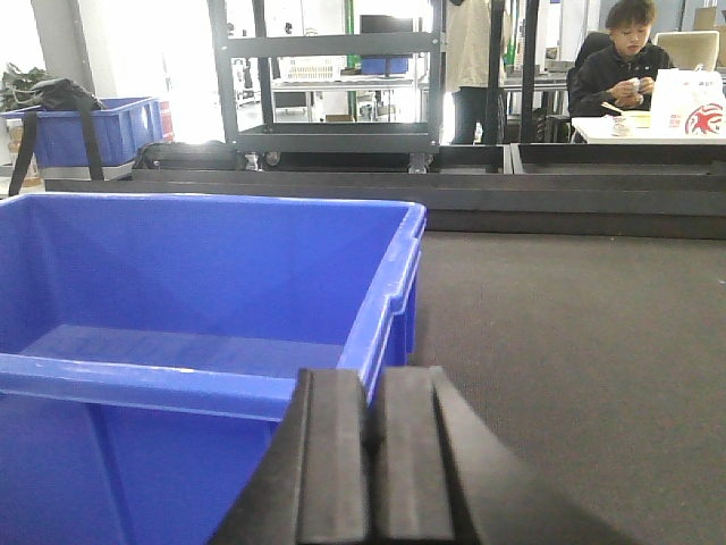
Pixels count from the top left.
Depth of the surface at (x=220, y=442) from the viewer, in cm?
Approximately 29.4 centimeters.

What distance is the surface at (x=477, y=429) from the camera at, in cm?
I'd say 9.3 centimeters.

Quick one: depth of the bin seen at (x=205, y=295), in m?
Around 0.651 meters.

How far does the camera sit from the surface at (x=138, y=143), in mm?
The camera is 1967 millimeters from the surface at (x=138, y=143).

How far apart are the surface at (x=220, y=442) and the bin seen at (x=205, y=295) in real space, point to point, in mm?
Straight line: 376 millimeters.

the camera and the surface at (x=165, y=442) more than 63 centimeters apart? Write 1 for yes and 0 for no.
0

